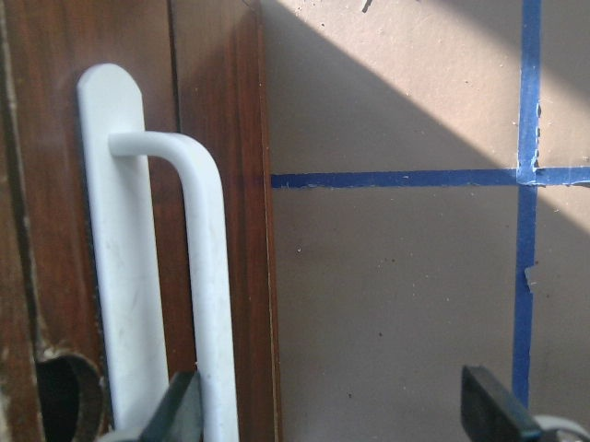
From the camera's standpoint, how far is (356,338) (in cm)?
29.1

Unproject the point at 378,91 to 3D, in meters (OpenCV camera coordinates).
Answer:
(0.051, -0.081, 0.265)

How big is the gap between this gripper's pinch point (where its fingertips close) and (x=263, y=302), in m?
0.120

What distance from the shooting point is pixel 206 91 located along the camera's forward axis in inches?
7.98

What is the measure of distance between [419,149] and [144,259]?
0.598ft

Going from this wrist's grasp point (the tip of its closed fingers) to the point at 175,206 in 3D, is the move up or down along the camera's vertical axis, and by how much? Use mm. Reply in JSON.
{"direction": "up", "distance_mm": 64}

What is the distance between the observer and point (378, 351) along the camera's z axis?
0.288 metres

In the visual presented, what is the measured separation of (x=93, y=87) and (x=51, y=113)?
0.016m

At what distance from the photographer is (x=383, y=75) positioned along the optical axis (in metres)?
0.263

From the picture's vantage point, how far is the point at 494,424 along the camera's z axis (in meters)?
0.122

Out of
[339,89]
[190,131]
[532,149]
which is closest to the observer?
[190,131]

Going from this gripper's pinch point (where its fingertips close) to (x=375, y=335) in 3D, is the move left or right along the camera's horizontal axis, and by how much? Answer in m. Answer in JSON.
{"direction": "right", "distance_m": 0.041}

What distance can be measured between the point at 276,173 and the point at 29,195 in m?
0.192

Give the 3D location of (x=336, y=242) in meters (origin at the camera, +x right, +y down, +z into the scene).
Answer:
(0.027, 0.013, 0.286)

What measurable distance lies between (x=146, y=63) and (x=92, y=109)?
0.039 m

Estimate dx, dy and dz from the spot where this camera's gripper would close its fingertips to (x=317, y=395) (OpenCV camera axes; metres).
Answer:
(0.003, 0.065, 0.145)

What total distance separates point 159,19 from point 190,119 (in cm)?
4.1

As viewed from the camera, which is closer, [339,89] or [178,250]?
[178,250]

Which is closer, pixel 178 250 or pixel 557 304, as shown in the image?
pixel 178 250

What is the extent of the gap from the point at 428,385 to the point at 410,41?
21.8 cm

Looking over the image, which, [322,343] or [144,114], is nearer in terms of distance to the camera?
[144,114]

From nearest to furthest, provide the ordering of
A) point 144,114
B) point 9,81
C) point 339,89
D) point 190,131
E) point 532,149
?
point 9,81
point 144,114
point 190,131
point 532,149
point 339,89

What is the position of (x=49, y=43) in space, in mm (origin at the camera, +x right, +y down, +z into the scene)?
(-67, -49, 115)

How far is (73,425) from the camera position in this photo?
127 mm

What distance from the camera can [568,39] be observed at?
0.233 metres

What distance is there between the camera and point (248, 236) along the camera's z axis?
25.3 centimetres

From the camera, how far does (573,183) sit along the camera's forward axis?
242mm
